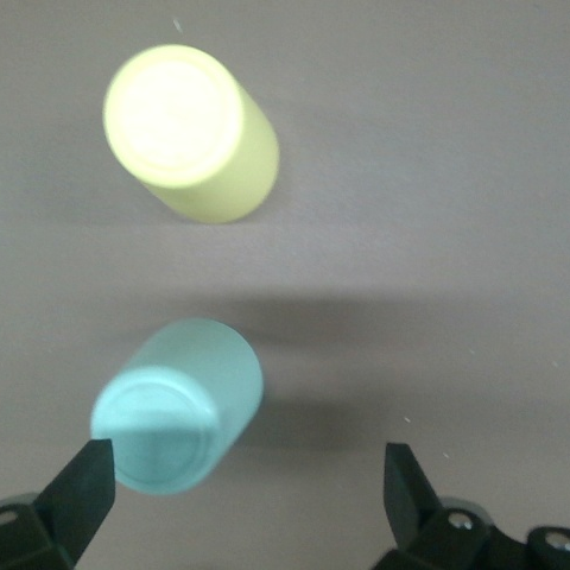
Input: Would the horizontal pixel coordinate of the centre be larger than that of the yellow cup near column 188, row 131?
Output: yes
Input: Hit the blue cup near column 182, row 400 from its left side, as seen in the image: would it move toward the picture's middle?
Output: yes
